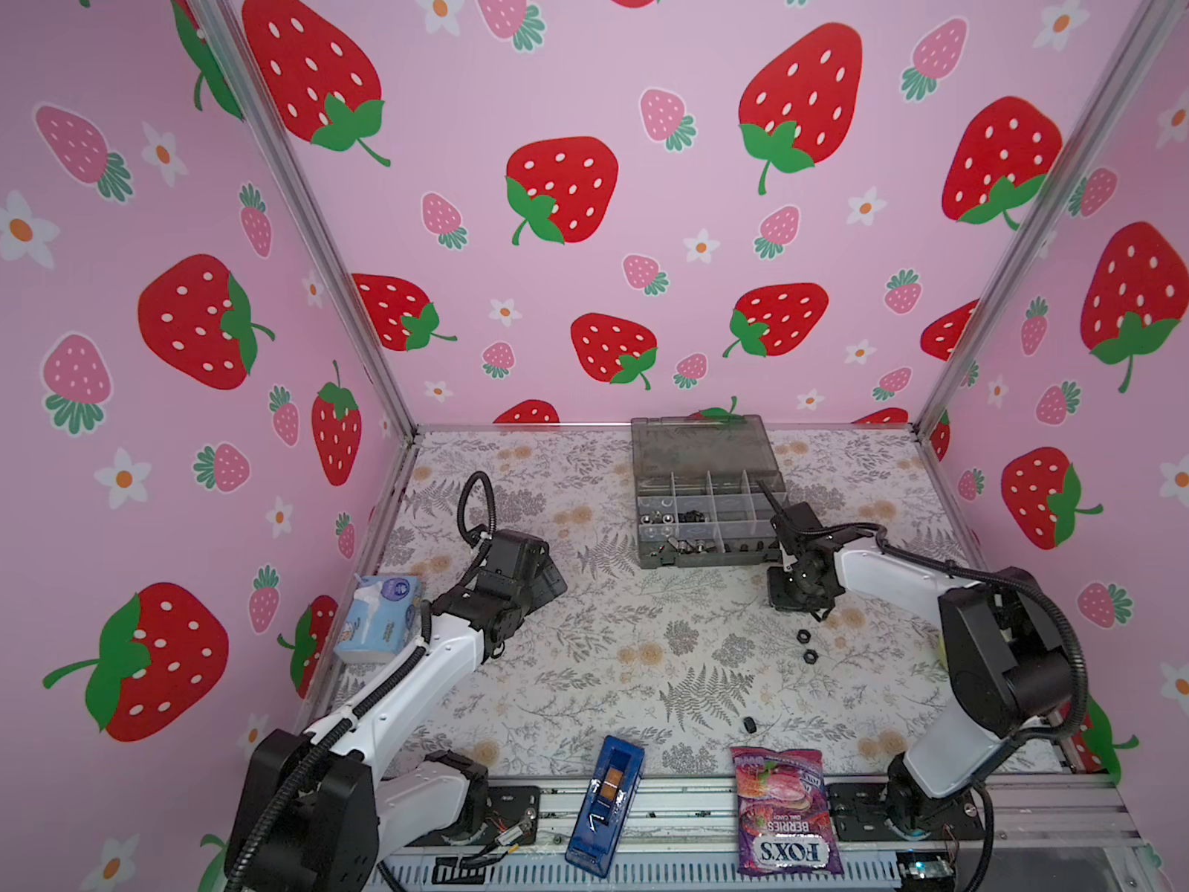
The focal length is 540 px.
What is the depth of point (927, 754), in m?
0.626
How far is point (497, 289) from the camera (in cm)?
101.4
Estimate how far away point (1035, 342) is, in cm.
93.0
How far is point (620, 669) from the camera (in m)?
0.891
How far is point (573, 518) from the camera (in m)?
1.086
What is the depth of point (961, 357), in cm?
109.9
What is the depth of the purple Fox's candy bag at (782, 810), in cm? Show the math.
Real size ≈ 12.6 cm
Endpoints: (734, 813), (829, 808)
Size in pixels = √((829 − 734)² + (813 − 808)²) = 95 px
Distance = focal length × real size ÷ size in pixels = 540 × 12.6 ÷ 95 = 71.6 cm
